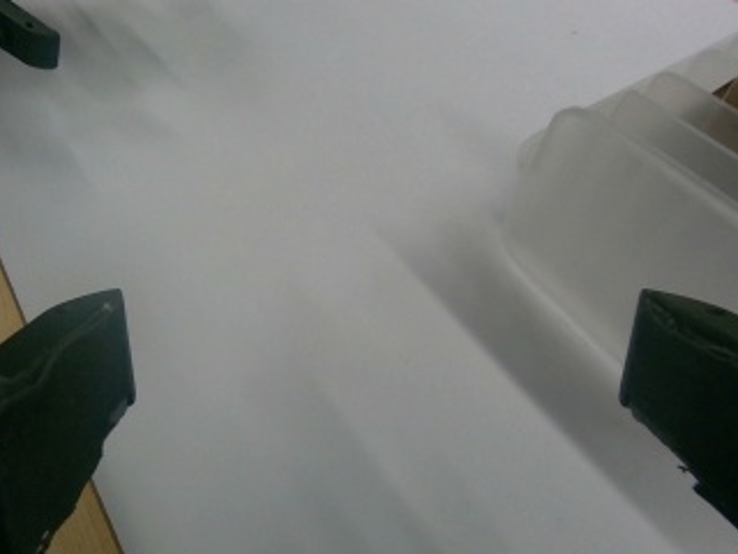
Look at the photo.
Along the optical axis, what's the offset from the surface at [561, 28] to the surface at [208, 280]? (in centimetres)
-13.4
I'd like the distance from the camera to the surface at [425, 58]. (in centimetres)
32.5
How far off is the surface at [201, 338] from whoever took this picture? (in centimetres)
20.5
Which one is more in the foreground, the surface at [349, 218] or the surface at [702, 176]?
surface at [702, 176]
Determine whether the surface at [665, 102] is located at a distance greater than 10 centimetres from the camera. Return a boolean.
true
